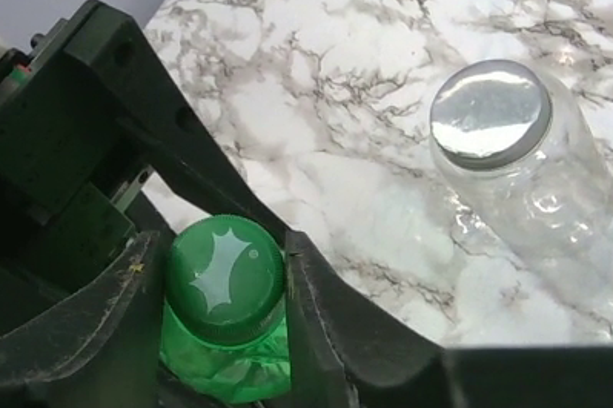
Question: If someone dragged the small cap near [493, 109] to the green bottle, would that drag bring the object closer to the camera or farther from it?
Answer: closer

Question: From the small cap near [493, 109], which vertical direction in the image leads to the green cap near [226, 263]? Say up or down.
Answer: down

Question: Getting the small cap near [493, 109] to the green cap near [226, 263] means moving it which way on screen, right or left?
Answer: left

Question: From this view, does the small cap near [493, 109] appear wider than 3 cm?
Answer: Yes

